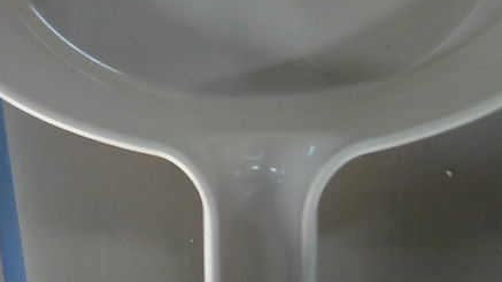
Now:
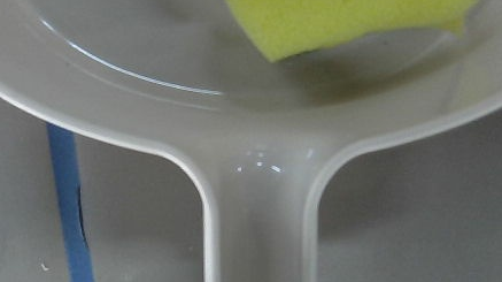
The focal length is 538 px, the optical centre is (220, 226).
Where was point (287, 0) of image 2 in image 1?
out of view
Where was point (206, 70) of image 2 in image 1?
out of view
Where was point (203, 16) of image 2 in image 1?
out of view
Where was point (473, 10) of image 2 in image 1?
out of view
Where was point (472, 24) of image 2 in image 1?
out of view
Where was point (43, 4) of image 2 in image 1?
out of view
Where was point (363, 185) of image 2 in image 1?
out of view
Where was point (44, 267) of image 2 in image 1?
out of view
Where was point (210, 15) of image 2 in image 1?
out of view
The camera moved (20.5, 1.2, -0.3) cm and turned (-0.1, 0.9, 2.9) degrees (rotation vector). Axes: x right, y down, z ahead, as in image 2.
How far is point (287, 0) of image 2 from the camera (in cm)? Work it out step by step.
Same point in image 1: out of view, so can't triangulate
Depth by eye: about 15.8 cm
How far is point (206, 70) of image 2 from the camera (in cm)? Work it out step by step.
Same point in image 1: out of view, so can't triangulate
Depth by eye: about 18.8 cm
